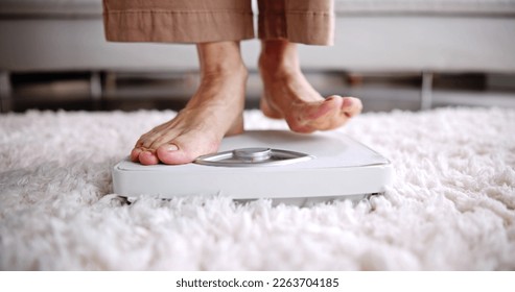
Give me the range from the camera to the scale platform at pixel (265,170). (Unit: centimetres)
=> approx. 74 cm
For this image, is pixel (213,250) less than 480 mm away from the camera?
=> no
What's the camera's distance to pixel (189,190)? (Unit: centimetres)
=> approx. 74 cm
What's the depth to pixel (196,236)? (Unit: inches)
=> approx. 26 in
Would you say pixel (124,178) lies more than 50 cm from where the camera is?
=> yes
